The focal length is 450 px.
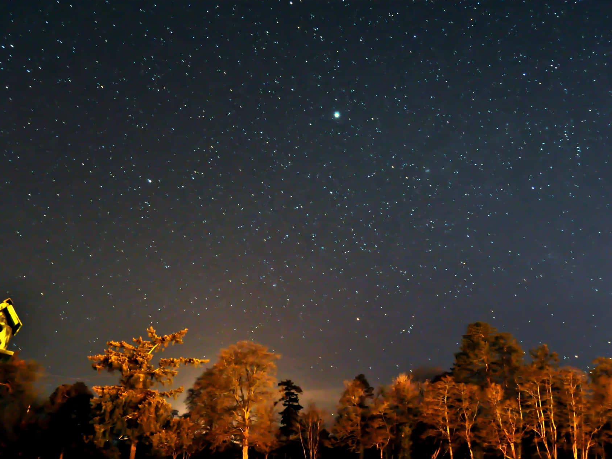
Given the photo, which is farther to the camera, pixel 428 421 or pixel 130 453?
pixel 428 421

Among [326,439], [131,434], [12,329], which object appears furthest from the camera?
[326,439]

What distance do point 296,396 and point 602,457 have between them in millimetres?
32263

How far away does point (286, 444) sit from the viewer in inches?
2117

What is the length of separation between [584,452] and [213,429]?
32046 mm

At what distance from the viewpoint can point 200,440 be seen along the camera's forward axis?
47595 millimetres

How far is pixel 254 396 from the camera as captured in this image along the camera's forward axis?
41.5 m

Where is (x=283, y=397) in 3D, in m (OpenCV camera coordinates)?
(-2.72, 20.72, 55.56)

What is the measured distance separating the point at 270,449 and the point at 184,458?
40.6 ft

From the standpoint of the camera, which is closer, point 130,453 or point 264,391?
point 130,453

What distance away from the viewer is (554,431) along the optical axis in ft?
124

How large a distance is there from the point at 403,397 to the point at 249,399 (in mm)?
16751

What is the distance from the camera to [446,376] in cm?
4697

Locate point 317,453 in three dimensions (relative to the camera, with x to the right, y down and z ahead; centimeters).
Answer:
(130, 2596, 5228)

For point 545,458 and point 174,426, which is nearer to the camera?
point 174,426

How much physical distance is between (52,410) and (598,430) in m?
50.4

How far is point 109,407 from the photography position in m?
25.9

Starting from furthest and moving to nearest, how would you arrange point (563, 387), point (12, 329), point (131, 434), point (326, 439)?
1. point (326, 439)
2. point (563, 387)
3. point (131, 434)
4. point (12, 329)

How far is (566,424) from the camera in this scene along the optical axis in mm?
37919

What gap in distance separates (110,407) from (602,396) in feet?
125

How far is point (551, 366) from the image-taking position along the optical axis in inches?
1598

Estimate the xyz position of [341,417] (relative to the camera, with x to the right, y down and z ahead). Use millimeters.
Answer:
(3796, 19908, 47597)

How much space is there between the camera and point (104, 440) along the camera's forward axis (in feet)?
91.6
